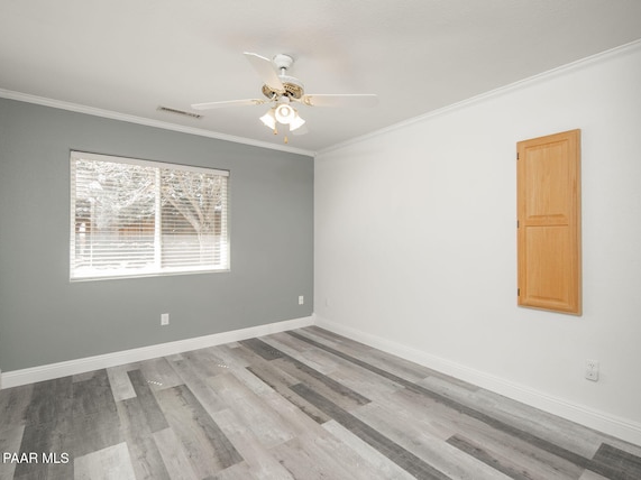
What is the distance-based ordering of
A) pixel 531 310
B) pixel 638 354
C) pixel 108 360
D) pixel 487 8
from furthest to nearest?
1. pixel 108 360
2. pixel 531 310
3. pixel 638 354
4. pixel 487 8

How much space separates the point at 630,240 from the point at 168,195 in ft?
13.7

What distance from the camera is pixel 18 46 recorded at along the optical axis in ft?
7.30

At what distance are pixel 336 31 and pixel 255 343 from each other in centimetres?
347

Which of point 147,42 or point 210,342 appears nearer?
point 147,42

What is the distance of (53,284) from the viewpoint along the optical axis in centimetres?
313

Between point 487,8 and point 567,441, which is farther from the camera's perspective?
point 567,441

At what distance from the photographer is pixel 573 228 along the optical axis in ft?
8.14

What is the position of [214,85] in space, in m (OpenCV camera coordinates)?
(-0.89, -1.30, 2.79)

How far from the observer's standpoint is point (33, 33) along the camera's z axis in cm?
208

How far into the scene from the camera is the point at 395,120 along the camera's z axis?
365cm

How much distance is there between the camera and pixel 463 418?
252 cm

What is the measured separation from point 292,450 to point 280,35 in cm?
264

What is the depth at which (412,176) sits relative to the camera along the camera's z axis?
3.68 meters

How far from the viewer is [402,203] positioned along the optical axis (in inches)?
150

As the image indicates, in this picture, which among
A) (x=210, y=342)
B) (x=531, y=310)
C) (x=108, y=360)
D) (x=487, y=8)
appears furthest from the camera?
(x=210, y=342)

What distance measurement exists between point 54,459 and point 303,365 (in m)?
2.09

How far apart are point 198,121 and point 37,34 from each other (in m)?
1.64

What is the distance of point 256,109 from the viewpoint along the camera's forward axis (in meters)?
3.29

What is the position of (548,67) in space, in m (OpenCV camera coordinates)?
(1.70, -1.29, 2.52)

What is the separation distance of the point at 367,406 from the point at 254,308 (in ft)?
7.28

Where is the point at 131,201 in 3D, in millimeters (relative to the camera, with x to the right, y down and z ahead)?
(-2043, -420, 3580)

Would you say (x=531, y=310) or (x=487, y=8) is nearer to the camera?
(x=487, y=8)
